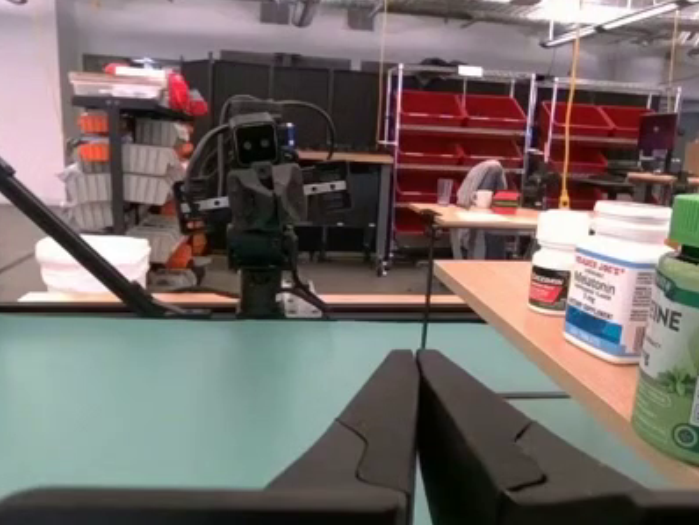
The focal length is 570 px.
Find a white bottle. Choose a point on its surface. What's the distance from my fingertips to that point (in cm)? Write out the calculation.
Where the fingertips would meet: pixel (412, 369), depth: about 10.9 cm
White bottle: pixel (619, 255), depth: about 29.6 cm
Forward = object depth - fingertip depth = 29.6 - 10.9 = 18.7 cm
Right of the fingertips: about 12.6 cm
Down from the fingertips: about -2.8 cm
Straight-line distance = sqrt(forward^2 + right^2 + down^2) = sqrt(18.7^2 + 12.6^2 + (-2.8)^2) = 22.7 cm
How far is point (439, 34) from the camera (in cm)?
484.8
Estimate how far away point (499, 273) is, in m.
0.512
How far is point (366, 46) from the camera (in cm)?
486.7
